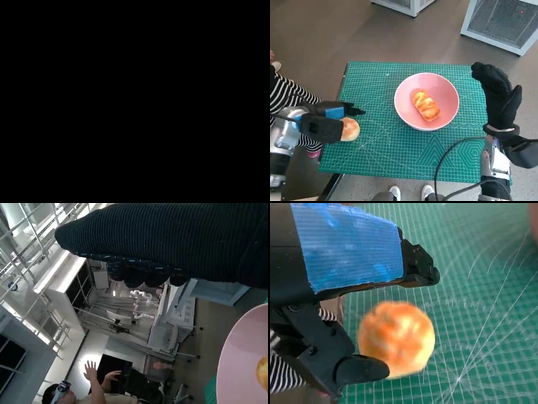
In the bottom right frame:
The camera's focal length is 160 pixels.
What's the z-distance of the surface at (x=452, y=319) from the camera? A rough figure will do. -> 19 cm.
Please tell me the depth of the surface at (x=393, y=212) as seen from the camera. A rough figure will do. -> Its depth is about 30 cm.
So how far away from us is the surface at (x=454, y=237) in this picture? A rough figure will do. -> Maybe 25 cm.
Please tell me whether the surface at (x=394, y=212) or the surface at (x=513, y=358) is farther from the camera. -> The surface at (x=394, y=212) sits farther back.
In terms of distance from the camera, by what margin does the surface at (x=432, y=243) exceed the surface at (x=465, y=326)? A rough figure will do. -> Looks like 7 cm.
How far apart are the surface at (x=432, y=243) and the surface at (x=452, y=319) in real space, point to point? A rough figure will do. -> 12 cm
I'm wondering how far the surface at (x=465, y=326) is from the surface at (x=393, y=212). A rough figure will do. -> Roughly 25 cm in a straight line.
